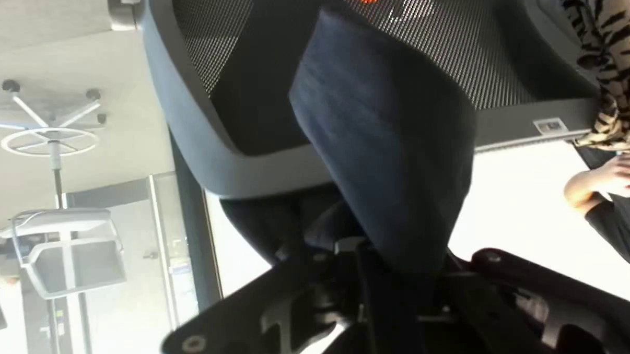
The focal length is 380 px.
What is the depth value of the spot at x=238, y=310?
approximately 9.5 cm
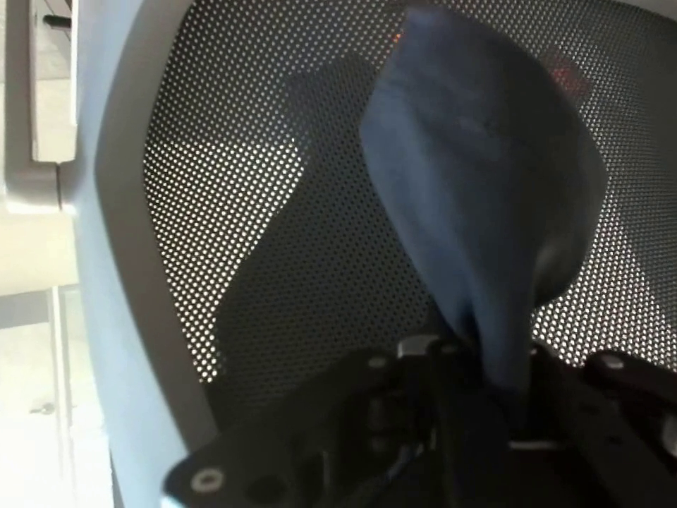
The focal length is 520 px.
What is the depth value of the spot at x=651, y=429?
approximately 10.6 cm
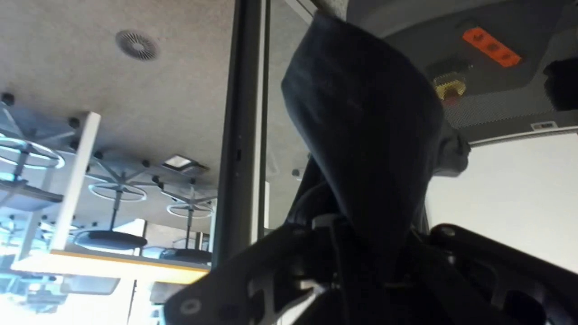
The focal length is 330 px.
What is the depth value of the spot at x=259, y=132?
approximately 96.3 cm
